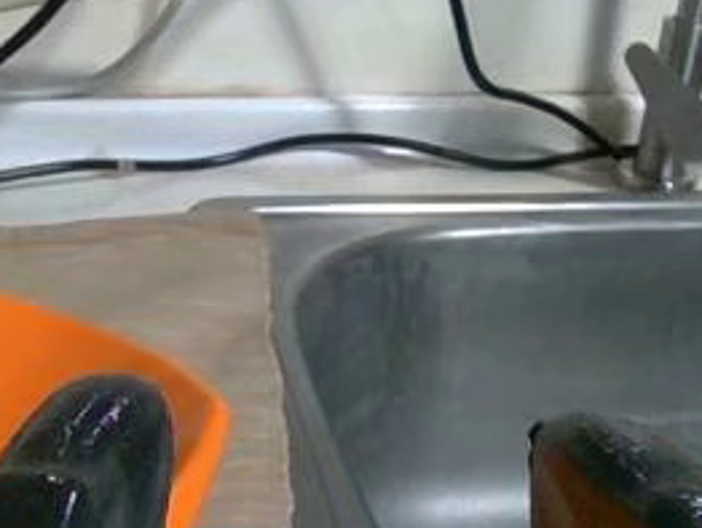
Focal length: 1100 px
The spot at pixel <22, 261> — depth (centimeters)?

46.5 centimeters.

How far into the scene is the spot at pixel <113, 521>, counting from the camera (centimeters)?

7.6 centimeters.

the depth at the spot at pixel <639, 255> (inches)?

23.3 inches.

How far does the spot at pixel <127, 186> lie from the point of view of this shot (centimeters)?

57.6 centimeters.

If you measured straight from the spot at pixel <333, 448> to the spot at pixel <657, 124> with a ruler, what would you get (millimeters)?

307 millimeters.

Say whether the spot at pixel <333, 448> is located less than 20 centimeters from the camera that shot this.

No.

